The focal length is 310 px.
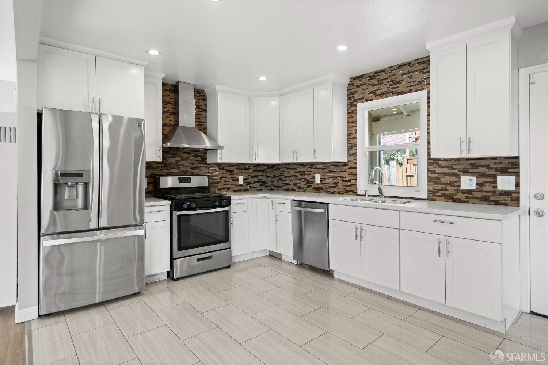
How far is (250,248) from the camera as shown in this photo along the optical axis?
4.21 meters

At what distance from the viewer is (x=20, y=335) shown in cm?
235

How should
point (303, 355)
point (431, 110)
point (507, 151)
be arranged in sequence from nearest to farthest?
point (303, 355) < point (507, 151) < point (431, 110)

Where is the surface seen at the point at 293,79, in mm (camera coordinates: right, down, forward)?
(255, -1348, 4070)

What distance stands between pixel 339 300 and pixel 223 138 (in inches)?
103

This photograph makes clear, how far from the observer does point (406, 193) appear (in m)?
3.46

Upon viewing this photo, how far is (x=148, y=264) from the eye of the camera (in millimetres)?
3328

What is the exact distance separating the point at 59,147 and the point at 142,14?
1.29 m

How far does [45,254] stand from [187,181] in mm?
1861

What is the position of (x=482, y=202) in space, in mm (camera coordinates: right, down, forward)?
(1916, 183, 2871)

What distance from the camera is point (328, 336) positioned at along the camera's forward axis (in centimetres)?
228

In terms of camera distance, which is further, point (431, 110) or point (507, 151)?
point (431, 110)

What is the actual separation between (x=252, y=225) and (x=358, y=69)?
2.37 metres

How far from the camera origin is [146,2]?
222 centimetres

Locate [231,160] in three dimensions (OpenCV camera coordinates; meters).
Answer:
(-0.61, -0.32, 4.45)

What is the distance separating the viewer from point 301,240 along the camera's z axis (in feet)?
12.5

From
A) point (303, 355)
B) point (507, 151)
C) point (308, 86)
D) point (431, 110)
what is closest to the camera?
point (303, 355)

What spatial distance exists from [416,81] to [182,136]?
277 cm

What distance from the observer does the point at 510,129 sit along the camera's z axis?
2508 mm

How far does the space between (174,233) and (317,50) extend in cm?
247

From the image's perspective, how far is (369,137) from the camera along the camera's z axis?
388 cm

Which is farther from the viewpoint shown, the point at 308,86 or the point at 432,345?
the point at 308,86

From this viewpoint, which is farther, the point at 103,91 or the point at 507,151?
the point at 103,91
